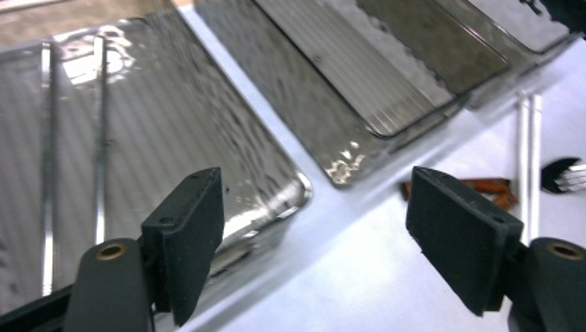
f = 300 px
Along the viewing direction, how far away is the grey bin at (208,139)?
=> Approximately 24.0 cm.
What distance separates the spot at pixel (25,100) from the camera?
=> Roughly 22.8 cm.
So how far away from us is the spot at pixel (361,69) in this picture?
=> It's about 31.1 cm away.
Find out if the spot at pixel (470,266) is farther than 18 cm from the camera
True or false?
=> False
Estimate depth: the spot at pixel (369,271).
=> Roughly 21.2 cm.
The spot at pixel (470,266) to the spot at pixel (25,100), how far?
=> I get 30.3 cm.
